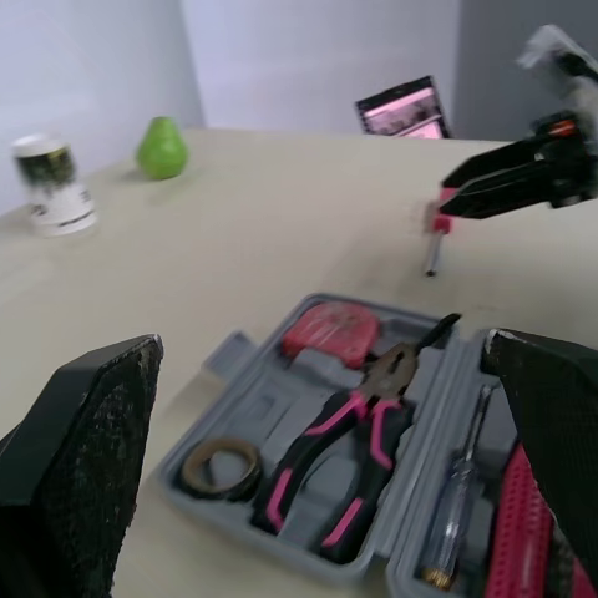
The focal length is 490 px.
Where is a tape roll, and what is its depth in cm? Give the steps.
Pixel: (193, 485)
Edges: (182, 465), (261, 472)
Apparent span = √((261 - 182)² + (472 - 465)²) = 79 px
Physical span ≈ 4.5 cm
Depth = focal length × physical span / apparent span = 490 × 4.5 / 79 = 27.9 cm
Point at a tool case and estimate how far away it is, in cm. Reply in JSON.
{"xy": [275, 391], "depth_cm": 32.0}
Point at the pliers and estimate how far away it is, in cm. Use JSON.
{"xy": [373, 408], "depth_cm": 29.0}
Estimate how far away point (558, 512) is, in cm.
7.9
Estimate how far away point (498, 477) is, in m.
0.241
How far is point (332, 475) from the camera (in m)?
0.256
